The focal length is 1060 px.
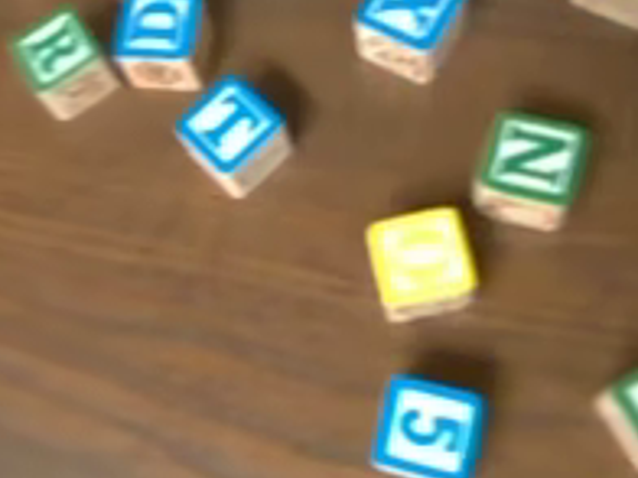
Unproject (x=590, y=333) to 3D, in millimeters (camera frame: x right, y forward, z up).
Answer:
(92, 394, -32)

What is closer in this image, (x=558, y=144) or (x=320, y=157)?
(x=558, y=144)

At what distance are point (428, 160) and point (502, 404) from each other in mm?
94

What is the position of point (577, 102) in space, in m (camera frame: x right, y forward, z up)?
(0.093, 0.418, 0.051)

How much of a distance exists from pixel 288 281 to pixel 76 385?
91 millimetres

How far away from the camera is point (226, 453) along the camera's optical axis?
0.392 meters

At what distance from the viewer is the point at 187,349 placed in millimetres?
404

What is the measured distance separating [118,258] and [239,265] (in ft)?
0.159

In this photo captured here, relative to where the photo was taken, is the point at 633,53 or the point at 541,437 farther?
the point at 633,53

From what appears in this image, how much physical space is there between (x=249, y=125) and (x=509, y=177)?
9.3 centimetres

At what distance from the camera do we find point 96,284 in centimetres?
41.4

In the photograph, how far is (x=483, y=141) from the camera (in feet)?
1.368

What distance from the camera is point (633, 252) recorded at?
15.78 inches

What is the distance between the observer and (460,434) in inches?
14.09

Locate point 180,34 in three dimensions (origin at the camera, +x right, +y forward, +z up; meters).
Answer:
(-0.054, 0.406, 0.080)

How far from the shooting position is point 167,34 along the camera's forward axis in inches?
16.04

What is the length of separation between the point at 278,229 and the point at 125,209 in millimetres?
63

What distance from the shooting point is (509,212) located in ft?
1.293

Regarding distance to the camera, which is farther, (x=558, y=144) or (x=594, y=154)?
(x=594, y=154)

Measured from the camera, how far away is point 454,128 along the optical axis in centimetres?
41.9

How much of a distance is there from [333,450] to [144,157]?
13.7 centimetres
